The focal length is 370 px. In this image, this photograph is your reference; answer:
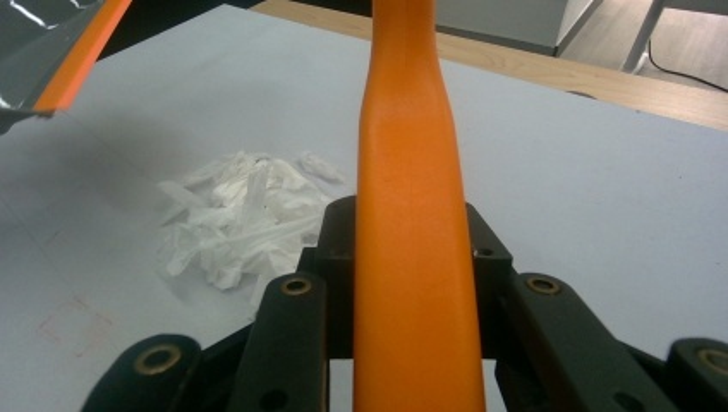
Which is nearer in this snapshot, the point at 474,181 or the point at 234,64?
the point at 474,181

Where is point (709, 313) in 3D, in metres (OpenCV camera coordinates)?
(0.187, 0.058, 0.200)

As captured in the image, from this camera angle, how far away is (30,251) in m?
0.277

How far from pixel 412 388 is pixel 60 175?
0.398m

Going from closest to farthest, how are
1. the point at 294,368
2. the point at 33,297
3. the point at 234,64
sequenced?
the point at 294,368 → the point at 33,297 → the point at 234,64

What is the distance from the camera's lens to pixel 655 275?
21.8 cm

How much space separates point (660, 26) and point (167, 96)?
6.941 ft

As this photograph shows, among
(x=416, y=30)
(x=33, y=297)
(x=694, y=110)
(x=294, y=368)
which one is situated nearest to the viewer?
(x=294, y=368)

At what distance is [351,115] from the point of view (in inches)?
14.16

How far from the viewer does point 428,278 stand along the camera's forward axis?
7.1 centimetres

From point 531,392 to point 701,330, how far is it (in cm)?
19.9

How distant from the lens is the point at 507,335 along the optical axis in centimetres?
7.4

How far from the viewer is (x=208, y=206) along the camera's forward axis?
0.271 metres

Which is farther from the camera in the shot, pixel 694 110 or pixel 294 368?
pixel 694 110

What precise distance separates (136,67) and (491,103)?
0.434 metres

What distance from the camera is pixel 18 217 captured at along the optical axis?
30.4cm

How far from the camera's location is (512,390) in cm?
7.1

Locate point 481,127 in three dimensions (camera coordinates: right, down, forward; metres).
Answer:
(0.104, -0.068, 0.328)

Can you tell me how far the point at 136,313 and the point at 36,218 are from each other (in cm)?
15.1

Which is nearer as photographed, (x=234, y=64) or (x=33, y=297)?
(x=33, y=297)

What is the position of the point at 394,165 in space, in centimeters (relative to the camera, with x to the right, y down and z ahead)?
(0.7, -0.9, 8.4)

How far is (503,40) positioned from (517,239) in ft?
5.586

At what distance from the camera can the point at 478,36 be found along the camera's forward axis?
1.744 metres
